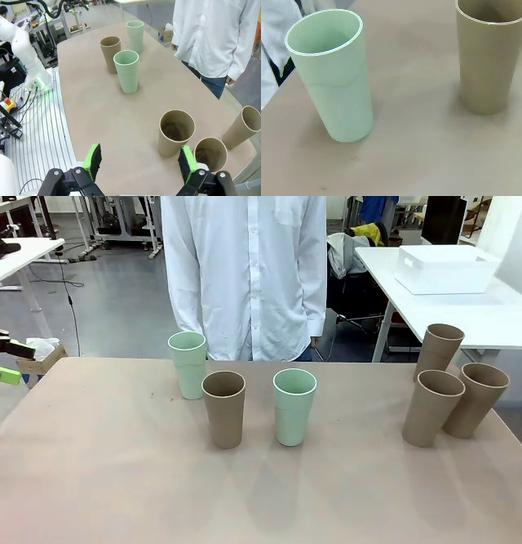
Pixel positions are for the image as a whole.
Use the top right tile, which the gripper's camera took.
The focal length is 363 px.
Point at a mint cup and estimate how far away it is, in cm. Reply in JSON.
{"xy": [332, 74], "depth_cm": 37.8}
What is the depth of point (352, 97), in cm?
42.1
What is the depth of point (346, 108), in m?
0.430
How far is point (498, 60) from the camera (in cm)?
42.1
